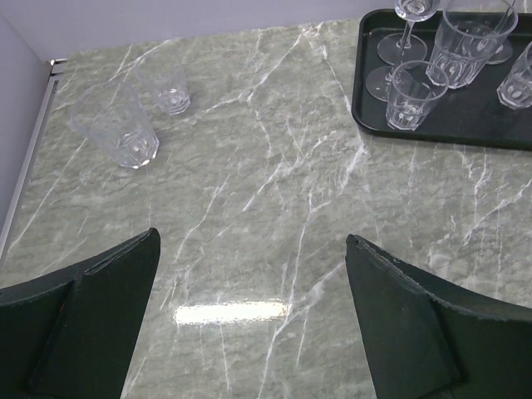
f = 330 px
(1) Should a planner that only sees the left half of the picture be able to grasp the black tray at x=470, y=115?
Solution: no
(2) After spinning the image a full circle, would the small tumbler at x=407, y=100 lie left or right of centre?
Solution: right
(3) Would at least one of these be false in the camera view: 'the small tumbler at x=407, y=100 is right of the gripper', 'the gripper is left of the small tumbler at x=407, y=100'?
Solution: no
